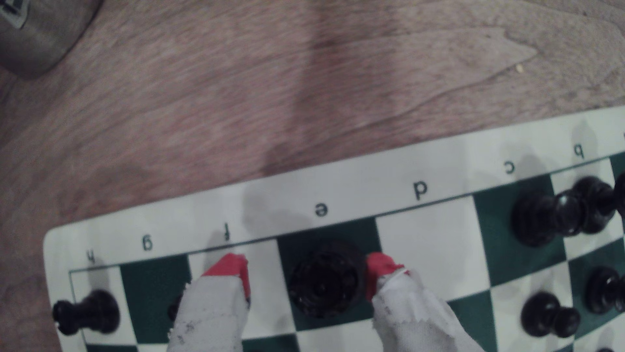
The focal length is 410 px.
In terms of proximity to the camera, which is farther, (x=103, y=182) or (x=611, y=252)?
(x=103, y=182)

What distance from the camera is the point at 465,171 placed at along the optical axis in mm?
147

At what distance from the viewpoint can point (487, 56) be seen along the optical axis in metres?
0.15

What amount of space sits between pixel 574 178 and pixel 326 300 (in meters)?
0.12

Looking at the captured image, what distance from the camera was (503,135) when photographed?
0.482 feet

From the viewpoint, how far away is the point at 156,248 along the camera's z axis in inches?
6.04

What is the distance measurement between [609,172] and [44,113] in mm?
301

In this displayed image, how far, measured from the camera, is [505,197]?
0.14 meters

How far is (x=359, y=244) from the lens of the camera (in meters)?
0.15

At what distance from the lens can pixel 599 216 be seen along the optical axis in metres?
0.12

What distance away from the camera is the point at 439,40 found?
15.6 cm

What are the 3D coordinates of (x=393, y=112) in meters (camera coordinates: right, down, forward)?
(0.025, -0.028, 0.153)

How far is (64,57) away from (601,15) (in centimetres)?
31.6

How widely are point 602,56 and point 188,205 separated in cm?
21.2

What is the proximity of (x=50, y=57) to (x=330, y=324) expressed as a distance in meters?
0.21

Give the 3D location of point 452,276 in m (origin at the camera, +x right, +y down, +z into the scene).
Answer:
(0.046, 0.035, 0.141)

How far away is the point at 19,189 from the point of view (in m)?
0.17

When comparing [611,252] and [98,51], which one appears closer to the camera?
[611,252]

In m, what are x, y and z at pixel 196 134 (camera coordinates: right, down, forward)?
(-0.055, -0.021, 0.160)

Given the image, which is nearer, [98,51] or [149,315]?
[149,315]

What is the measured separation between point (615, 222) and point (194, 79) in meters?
0.20
